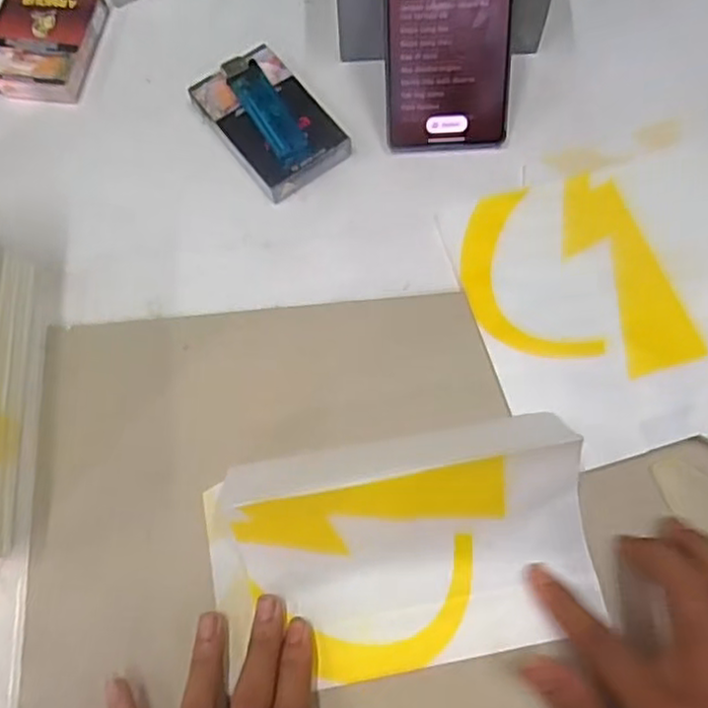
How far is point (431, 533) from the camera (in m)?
0.323
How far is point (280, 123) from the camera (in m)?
0.434
